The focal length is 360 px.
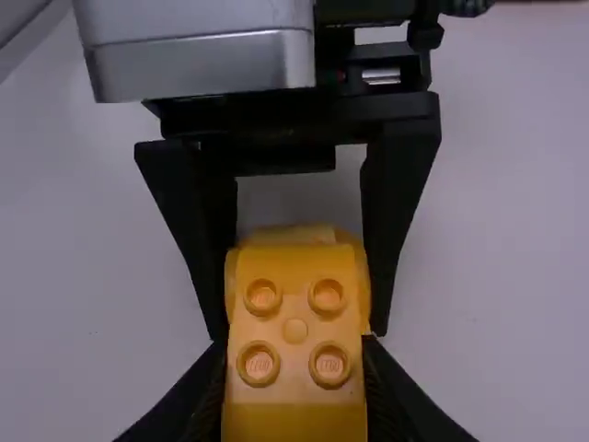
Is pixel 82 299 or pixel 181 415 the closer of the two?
pixel 181 415

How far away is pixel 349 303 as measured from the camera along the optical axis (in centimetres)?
9.0

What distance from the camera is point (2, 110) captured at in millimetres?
263

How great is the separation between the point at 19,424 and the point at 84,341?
0.035 m

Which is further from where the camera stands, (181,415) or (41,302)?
(41,302)

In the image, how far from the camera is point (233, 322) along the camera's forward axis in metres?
0.089

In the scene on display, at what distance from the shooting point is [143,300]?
16.9cm

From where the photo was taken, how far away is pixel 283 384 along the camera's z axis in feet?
0.265

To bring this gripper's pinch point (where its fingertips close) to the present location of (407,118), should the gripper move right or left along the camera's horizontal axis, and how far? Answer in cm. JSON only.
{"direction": "right", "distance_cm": 3.4}

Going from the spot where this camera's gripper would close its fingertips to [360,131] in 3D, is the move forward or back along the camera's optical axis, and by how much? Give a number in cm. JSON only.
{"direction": "forward", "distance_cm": 2.2}

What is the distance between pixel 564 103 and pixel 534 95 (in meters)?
0.019

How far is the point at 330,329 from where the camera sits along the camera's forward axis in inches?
3.40

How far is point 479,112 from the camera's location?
0.239 meters

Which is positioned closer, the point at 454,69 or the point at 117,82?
the point at 117,82

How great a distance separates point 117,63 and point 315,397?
78mm

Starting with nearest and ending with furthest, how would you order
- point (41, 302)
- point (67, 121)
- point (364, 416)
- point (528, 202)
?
point (364, 416) < point (41, 302) < point (528, 202) < point (67, 121)

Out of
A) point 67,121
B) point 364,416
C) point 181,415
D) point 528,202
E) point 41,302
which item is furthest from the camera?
point 67,121

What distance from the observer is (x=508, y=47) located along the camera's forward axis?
28.6 cm

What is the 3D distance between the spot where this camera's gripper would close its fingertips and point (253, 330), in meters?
0.016

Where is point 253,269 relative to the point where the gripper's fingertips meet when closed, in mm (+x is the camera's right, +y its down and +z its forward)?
(-12, -23, 1)

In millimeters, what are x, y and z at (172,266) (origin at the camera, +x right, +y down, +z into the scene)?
(-61, 21, 179)

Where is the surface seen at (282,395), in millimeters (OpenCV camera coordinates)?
(-3, 38, 80)

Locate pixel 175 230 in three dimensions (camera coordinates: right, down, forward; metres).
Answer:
(-0.042, 0.002, 0.125)

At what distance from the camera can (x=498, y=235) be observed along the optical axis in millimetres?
181

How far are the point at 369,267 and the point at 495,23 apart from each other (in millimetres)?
300

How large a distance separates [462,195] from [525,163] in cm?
5.0

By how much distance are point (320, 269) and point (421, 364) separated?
8.2 cm
